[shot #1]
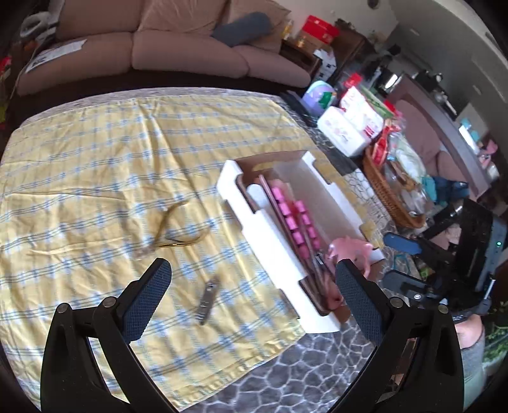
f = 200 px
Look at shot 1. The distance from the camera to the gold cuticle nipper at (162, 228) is 0.219 m.
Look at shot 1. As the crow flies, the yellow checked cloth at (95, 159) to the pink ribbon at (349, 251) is 0.399 m.
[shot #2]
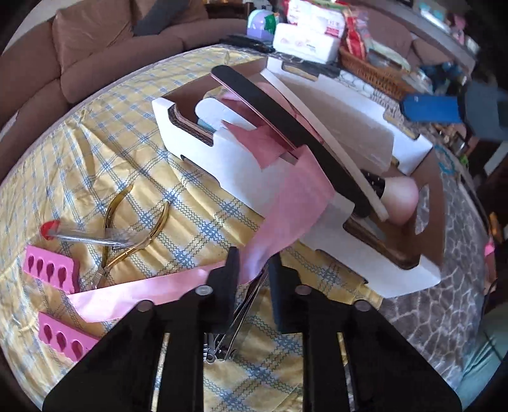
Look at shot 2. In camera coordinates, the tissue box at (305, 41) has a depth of 0.361 m.
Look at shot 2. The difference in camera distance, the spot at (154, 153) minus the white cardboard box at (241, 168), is 0.058 m.
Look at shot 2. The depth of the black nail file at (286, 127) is 0.128 m.
